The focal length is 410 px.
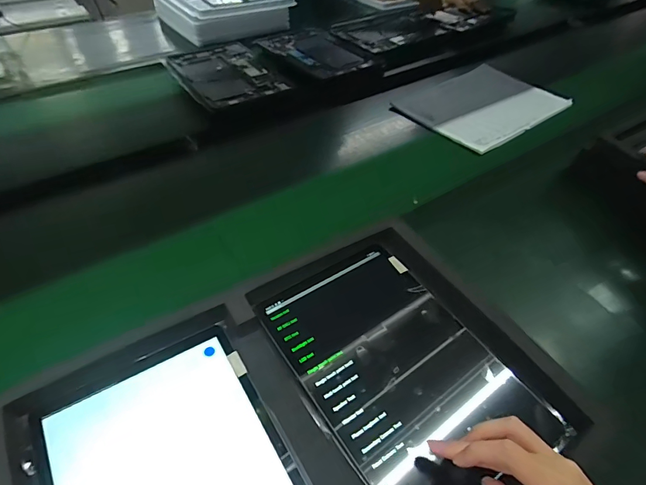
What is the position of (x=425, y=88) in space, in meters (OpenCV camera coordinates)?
(0.193, -0.290, 0.772)

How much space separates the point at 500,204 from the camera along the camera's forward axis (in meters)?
0.613

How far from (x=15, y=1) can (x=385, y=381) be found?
1.501 m

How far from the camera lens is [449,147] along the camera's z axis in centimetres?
66.7

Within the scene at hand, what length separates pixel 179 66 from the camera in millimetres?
801

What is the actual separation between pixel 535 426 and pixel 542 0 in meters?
1.185

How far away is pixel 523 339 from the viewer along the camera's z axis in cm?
38.7

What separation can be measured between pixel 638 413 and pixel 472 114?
53.3 centimetres

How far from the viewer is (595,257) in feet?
1.912

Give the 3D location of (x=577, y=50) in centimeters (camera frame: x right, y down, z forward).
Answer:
(56.9, -42.9, 91.9)

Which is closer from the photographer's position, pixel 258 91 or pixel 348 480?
pixel 348 480

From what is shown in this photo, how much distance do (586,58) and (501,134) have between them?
1.341 ft

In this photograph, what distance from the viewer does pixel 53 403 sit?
33.1cm

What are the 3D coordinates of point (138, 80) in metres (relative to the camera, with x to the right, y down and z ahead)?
(-0.355, -0.311, 0.784)

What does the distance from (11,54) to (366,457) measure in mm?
1500

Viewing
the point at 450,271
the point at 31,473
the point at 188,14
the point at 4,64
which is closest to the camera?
the point at 31,473

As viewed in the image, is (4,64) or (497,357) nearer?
(497,357)

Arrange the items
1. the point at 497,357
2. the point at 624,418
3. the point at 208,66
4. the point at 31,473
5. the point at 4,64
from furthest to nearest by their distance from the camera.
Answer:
the point at 4,64
the point at 208,66
the point at 624,418
the point at 497,357
the point at 31,473

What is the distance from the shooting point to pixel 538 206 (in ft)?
1.908

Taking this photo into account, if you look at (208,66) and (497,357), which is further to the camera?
(208,66)

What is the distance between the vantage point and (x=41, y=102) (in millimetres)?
734

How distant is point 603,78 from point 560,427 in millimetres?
687

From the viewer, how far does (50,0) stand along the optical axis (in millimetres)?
1225
